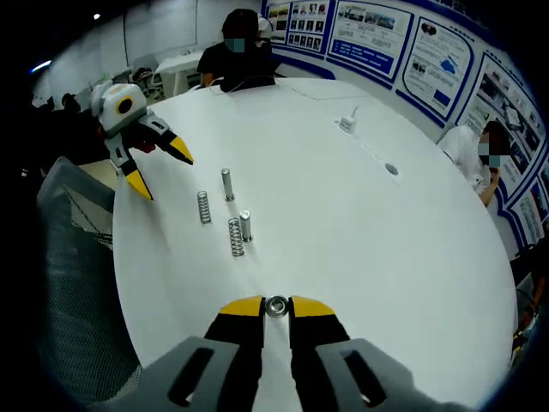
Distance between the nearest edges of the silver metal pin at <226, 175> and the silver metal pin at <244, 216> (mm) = 64
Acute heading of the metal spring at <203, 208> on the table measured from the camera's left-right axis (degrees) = 71
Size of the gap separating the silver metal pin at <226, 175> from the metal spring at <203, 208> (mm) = 27
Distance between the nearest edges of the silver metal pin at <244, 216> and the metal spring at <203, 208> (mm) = 55
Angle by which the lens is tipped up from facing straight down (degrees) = 36
